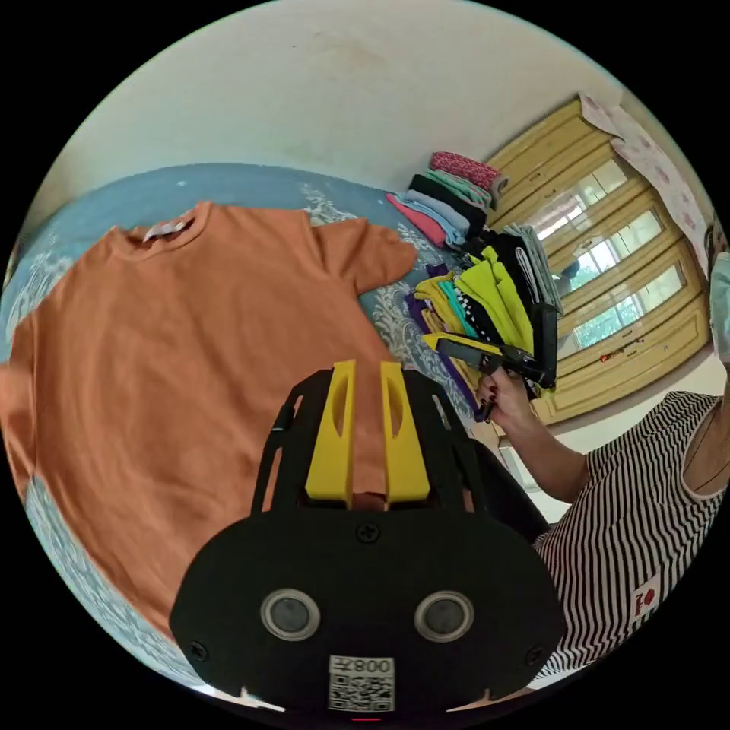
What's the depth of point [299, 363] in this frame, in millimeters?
About 352 mm.
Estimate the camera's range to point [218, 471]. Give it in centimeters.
Around 23.1 cm.
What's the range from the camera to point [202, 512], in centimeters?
The depth is 19.6 cm.
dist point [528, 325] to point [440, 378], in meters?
The distance is about 0.314 m.
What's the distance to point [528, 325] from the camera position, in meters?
Estimated at 0.518 m.
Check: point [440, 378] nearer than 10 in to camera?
nope
